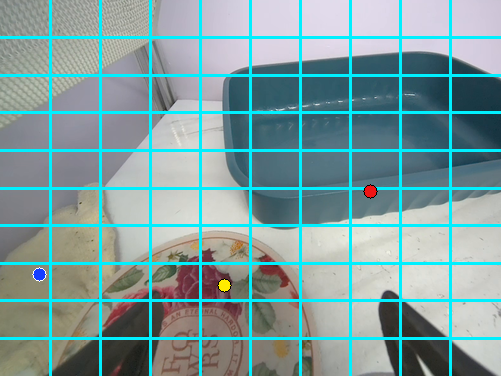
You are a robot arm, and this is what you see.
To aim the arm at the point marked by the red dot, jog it 7.6 cm to the right and 0.4 cm up.
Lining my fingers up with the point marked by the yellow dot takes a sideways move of 4.2 cm to the left.
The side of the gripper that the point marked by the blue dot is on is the left.
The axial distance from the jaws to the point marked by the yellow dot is 6.0 cm.
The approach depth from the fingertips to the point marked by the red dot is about 8.8 cm.
